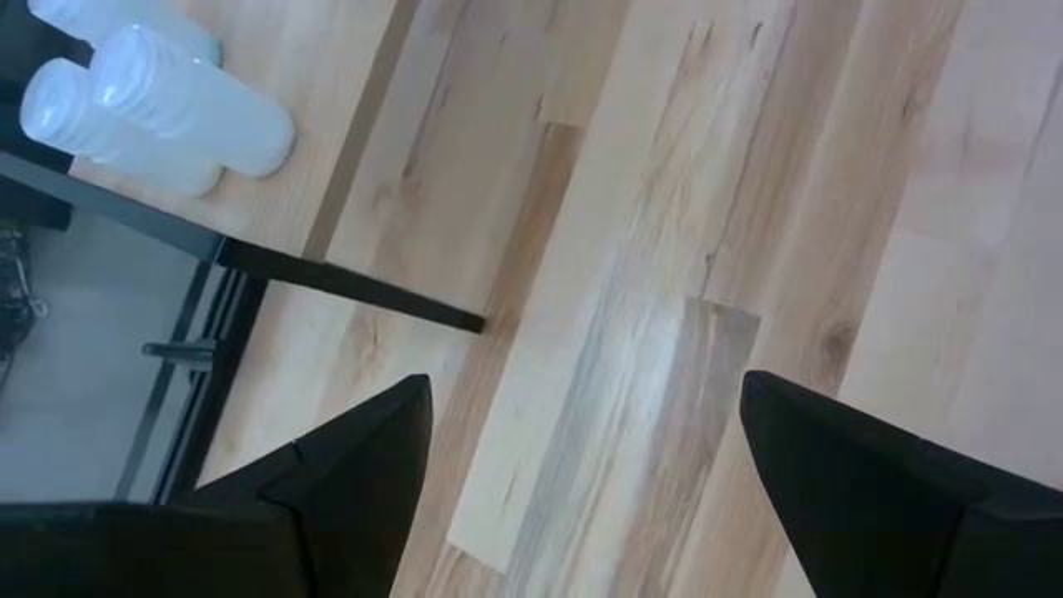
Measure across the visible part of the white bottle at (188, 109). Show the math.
Physical size ≈ 3.0 cm
Edges: (174, 138), (211, 66)
Size in the image = sqrt((211 - 174)^2 + (138 - 66)^2) = 81 px
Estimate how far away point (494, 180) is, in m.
0.36
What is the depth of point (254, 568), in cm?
5.1
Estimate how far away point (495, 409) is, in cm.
33.3
